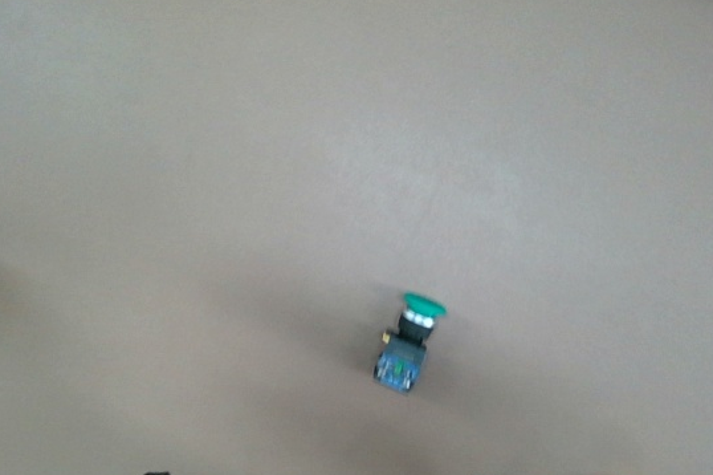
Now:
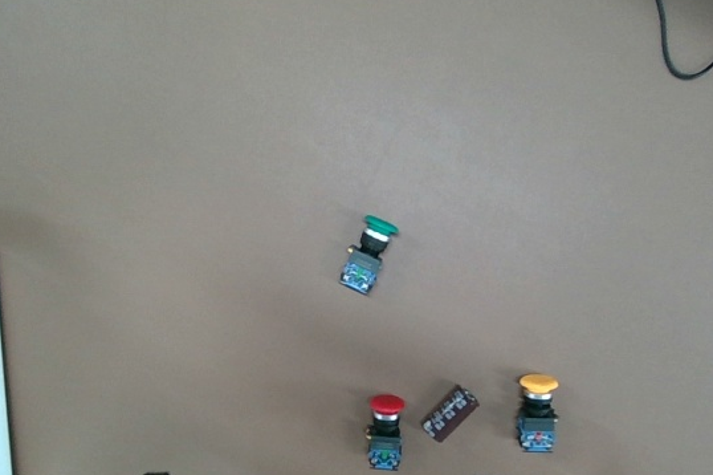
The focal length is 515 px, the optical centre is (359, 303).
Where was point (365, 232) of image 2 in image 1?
[404, 316]
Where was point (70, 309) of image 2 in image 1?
[42, 414]
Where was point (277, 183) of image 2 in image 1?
[290, 255]
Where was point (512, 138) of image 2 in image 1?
[586, 189]
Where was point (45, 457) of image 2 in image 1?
out of view
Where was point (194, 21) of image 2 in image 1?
[183, 62]
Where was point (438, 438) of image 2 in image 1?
out of view
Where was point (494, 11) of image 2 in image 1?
[557, 32]
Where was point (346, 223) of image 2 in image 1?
[379, 301]
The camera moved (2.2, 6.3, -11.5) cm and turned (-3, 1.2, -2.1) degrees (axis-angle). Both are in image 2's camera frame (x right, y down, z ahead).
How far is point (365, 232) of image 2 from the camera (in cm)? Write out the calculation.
In image 1: (404, 316)
Lens distortion: small
With the camera's turn undone = (404, 316) rotated by (3, -1.2, 2.1) degrees = (393, 290)
Shift in y = 290 - 232 = 58 px
Pixels from centre = 290 - 303 = -13 px
Depth = (focal length * move down - pixels from centre * move ahead) / shift = (515 * 6.3 - (-13) * (-11.5)) / 58 = (3244.5 - 149.5) / 58 = 3095 / 58 = 53.4 cm
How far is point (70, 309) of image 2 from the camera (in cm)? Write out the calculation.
In image 1: (42, 414)
Lens distortion: small
With the camera's turn undone = (42, 414) rotated by (3, -1.2, 2.1) degrees = (27, 375)
Shift in y = 375 - 309 = 66 px
Pixels from centre = 375 - 303 = 72 px
Depth = (focal length * move down - pixels from centre * move ahead) / shift = (515 * 6.3 - 72 * (-11.5)) / 66 = (3244.5 - (-828)) / 66 = 4072.5 / 66 = 61.7 cm
